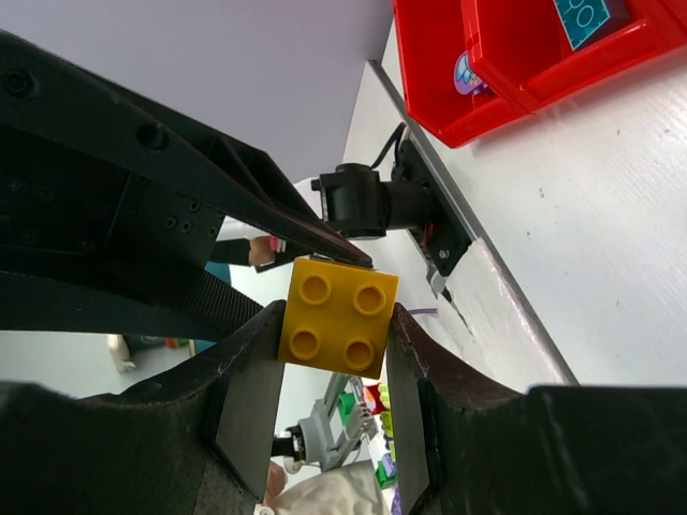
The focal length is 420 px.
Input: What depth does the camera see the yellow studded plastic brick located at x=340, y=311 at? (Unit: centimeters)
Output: 13.2
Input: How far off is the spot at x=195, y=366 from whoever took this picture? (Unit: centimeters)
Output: 8.6
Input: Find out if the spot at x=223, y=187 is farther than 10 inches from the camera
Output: Nope
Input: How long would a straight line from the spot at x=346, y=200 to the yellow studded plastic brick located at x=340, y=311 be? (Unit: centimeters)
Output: 35.4
